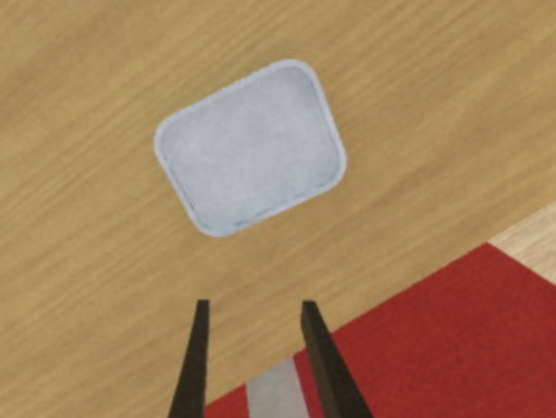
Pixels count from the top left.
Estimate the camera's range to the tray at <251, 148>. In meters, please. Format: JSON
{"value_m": 0.325}
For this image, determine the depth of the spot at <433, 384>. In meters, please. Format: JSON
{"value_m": 0.661}
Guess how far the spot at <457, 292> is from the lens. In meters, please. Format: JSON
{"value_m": 0.789}
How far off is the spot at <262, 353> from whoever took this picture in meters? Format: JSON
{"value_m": 0.398}
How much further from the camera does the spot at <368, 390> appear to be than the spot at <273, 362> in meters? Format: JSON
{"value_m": 0.308}
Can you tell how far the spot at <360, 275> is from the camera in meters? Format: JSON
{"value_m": 0.384}
